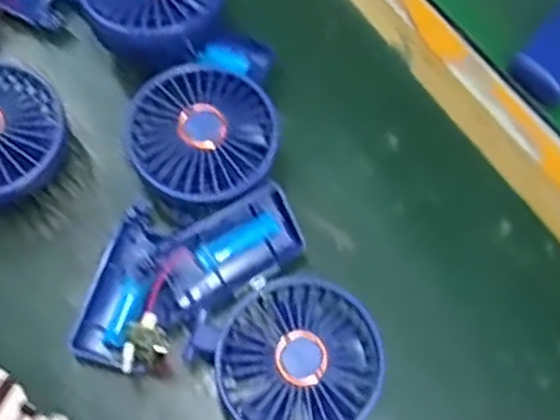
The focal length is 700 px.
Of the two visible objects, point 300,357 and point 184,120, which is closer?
point 300,357

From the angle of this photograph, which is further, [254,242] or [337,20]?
[337,20]

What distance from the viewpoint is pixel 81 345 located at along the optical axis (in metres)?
0.392

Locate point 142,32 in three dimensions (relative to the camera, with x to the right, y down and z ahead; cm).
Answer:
(-8.0, -10.4, 41.0)

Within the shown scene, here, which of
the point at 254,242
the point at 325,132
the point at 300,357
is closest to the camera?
the point at 300,357

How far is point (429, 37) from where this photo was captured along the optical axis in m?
0.497

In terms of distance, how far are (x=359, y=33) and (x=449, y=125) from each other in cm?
9.2

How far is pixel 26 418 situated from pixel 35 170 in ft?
0.461

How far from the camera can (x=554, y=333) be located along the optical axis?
415 millimetres

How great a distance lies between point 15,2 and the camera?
481 millimetres

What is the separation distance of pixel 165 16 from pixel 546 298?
287 millimetres

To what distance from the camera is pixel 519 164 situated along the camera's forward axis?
0.453 meters

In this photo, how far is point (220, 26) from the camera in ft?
1.499

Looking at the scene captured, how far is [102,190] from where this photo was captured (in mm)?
450

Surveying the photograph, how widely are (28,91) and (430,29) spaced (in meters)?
0.278

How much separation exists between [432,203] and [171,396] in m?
0.195

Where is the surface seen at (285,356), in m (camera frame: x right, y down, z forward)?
(0.003, 0.074, 0.359)

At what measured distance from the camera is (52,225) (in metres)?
0.431

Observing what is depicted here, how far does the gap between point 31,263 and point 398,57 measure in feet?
0.907

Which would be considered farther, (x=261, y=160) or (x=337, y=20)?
(x=337, y=20)

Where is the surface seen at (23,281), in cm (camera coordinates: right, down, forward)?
(-15.1, 4.2, 42.4)

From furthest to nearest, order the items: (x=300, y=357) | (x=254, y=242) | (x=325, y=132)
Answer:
1. (x=325, y=132)
2. (x=254, y=242)
3. (x=300, y=357)

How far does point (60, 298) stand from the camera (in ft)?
1.386
